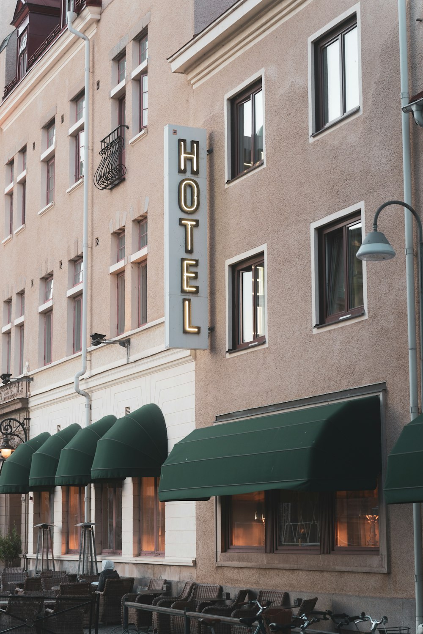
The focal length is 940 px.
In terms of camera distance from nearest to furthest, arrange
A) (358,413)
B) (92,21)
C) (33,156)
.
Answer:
(358,413) → (92,21) → (33,156)

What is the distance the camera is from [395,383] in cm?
1346

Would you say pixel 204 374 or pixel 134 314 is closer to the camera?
pixel 204 374

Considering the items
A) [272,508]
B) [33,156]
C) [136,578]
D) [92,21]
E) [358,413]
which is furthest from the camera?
[33,156]

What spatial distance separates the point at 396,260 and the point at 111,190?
452 inches

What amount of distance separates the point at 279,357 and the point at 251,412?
1.26 metres

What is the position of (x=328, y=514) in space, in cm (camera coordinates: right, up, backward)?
(185, -312, -1495)

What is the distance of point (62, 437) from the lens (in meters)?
24.2

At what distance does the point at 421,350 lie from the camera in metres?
13.0

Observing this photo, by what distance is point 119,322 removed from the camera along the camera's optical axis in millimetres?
23094

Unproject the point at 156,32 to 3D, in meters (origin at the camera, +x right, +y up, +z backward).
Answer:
(-1.27, 6.52, -21.66)

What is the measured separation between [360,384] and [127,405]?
8.74m

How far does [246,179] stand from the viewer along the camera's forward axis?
1769 centimetres

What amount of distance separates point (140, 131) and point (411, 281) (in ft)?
36.3

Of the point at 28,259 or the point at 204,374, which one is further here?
the point at 28,259

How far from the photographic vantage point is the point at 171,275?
18016 millimetres

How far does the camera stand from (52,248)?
2753cm

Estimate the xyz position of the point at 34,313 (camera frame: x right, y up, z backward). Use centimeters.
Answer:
(-537, 12, -2867)

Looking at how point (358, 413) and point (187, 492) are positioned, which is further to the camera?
point (187, 492)

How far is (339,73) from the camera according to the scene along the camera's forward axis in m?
15.5

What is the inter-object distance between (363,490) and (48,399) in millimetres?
14082

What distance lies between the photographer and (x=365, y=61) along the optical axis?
1453 centimetres

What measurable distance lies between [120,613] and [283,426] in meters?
6.99
